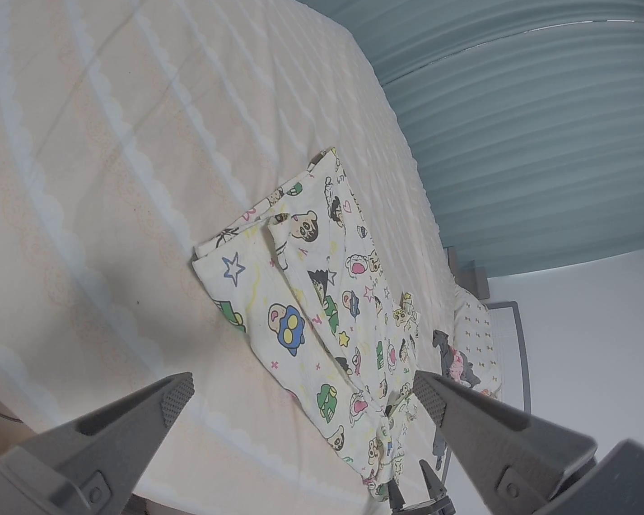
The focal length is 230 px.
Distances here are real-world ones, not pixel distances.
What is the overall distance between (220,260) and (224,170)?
0.322 ft

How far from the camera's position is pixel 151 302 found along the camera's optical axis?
13.6 cm

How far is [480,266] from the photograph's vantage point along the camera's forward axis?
1810mm

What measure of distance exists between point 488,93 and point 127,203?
163.5 cm

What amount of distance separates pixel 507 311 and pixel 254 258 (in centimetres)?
194.8

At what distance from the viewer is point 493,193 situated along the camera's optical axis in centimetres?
136.1

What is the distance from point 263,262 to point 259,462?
7.69 inches

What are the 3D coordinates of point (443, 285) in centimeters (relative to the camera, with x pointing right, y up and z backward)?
(64.3, -14.7, -116.2)

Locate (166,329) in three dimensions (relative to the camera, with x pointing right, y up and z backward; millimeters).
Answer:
(-109, -51, -140)

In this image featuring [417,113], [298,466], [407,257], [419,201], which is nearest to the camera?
[298,466]

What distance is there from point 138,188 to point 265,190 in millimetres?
133

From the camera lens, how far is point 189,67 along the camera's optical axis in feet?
0.61

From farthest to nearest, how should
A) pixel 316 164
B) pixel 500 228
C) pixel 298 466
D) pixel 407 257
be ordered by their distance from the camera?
pixel 500 228 > pixel 407 257 > pixel 316 164 > pixel 298 466

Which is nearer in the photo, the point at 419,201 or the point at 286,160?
the point at 286,160

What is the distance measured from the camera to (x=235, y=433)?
0.16 m

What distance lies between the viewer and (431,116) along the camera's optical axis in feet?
3.94

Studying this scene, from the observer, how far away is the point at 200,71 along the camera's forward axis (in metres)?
0.20

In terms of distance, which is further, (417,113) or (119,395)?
(417,113)

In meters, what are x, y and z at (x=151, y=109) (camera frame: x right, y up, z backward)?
(-0.146, 0.132, -0.152)

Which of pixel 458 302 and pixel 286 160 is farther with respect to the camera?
pixel 458 302

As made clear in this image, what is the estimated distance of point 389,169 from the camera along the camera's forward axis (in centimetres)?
70.0

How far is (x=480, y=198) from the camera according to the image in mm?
1419

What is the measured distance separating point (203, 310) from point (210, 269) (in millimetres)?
33
